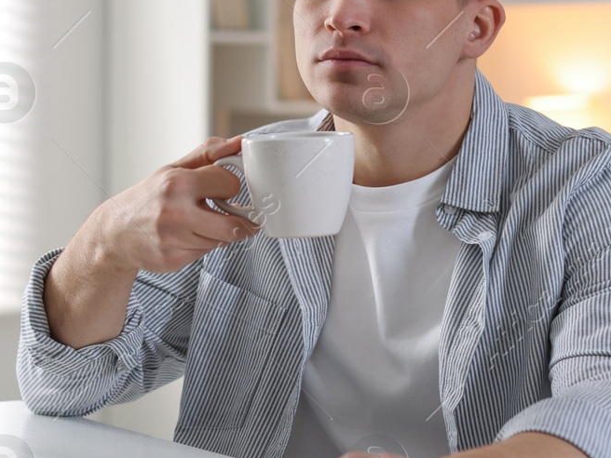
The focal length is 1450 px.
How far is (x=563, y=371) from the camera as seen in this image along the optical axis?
1407mm

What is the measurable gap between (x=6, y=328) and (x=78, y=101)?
29.2 inches

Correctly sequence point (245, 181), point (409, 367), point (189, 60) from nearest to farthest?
1. point (245, 181)
2. point (409, 367)
3. point (189, 60)

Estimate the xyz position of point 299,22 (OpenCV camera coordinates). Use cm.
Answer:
(-1, -24, 172)

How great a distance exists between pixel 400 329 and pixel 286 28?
109 inches

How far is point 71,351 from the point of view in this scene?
1597 mm

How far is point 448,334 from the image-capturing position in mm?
1611

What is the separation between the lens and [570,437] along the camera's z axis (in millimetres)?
1230

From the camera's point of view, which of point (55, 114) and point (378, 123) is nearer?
point (378, 123)

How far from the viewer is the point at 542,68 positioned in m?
4.71

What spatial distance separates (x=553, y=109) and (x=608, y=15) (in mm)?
345

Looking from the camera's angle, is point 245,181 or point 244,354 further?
point 244,354

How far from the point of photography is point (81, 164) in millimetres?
4469

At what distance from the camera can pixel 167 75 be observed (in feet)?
14.1

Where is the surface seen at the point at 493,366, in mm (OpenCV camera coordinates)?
(200, 148, 1576)

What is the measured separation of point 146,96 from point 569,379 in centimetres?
314

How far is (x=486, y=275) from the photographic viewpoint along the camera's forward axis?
1591mm

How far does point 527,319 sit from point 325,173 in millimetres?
350

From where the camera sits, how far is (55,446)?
141 cm

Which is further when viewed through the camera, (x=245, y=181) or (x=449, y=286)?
(x=449, y=286)

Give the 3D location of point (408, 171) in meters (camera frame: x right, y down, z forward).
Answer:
(0.12, -0.07, 1.74)

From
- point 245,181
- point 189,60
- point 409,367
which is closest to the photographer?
point 245,181

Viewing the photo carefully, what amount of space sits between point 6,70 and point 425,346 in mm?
2891
